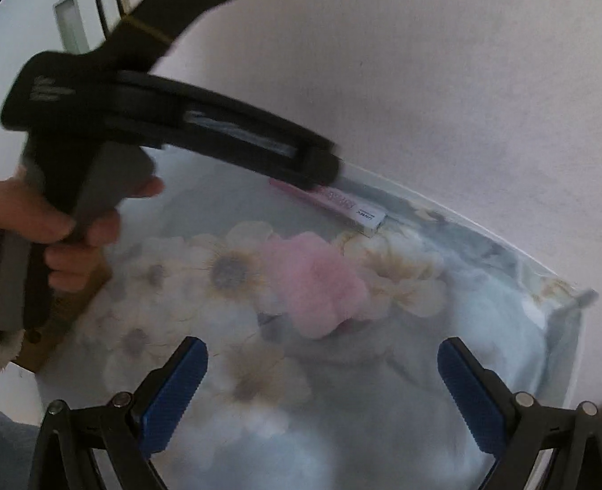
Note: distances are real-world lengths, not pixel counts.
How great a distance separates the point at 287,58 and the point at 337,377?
259 mm

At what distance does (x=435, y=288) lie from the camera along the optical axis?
183mm

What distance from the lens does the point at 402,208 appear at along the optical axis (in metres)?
0.220

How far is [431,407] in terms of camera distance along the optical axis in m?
0.132

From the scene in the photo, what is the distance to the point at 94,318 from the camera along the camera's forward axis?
20.5cm

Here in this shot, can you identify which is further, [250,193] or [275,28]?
[250,193]

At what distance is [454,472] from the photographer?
0.101m

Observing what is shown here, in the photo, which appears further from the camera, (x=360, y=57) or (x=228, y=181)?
(x=228, y=181)

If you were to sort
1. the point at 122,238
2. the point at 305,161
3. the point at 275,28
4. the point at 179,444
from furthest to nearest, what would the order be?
the point at 122,238 > the point at 275,28 > the point at 179,444 > the point at 305,161

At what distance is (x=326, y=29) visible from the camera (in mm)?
165

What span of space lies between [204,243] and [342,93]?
0.589ft

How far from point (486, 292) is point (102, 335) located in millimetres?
329

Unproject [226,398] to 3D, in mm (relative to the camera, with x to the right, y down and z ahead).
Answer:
(-51, 99, 154)

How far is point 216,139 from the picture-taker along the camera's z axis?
0.222 ft

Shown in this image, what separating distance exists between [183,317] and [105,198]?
0.133 m

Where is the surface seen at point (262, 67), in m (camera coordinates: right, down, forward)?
(-0.042, -0.177, 0.231)

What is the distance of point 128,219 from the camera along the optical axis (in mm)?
286

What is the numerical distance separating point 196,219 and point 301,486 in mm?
248

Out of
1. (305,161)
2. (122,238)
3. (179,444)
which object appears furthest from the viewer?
(122,238)

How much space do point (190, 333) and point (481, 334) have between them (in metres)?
0.214

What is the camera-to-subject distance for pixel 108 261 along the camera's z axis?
248 mm

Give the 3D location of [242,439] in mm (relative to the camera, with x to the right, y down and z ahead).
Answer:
(-39, 119, 136)

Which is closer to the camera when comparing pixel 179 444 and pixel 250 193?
pixel 179 444
